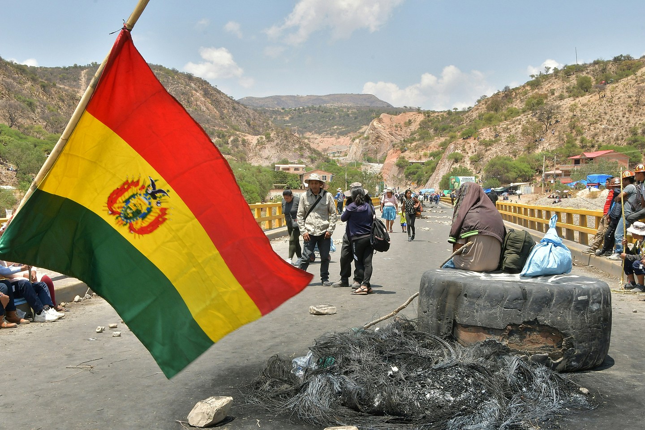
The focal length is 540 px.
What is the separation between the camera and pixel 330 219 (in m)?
9.26

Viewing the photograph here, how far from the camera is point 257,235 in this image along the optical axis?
155 inches

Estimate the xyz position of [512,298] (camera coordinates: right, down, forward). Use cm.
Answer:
(156, 69, 444)

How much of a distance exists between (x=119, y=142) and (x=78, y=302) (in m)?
5.68

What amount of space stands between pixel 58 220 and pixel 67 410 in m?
1.51

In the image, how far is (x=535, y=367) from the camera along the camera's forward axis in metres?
4.21

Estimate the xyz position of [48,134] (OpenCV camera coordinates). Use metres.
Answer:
(-36.60, -10.73, 72.00)

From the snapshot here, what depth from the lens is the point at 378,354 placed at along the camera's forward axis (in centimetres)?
430

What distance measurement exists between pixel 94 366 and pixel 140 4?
10.8 ft

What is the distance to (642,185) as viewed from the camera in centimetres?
1000

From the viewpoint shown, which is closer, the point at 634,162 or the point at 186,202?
the point at 186,202

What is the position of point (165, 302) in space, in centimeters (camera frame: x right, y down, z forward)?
(-100, 55, 344)

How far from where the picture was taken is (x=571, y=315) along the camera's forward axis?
4.39 metres

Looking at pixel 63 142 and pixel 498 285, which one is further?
pixel 498 285

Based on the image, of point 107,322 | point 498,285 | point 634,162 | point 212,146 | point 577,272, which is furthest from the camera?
point 634,162

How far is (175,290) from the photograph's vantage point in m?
3.48

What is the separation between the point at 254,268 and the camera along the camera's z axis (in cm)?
382

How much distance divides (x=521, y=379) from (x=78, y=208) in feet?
10.9

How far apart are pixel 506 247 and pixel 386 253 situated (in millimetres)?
8775

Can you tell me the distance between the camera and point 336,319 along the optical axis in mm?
6609

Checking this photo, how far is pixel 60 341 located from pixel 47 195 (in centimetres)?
335

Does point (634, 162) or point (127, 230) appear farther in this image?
point (634, 162)

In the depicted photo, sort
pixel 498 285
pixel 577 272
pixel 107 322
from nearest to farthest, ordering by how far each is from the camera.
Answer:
pixel 498 285, pixel 107 322, pixel 577 272
